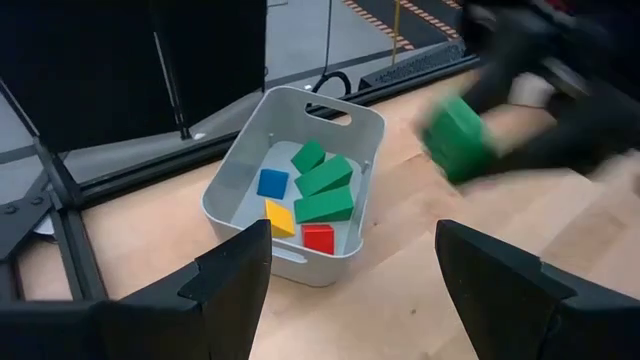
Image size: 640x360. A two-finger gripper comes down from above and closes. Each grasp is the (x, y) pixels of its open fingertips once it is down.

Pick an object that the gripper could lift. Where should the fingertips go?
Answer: [[301, 285], [317, 248]]

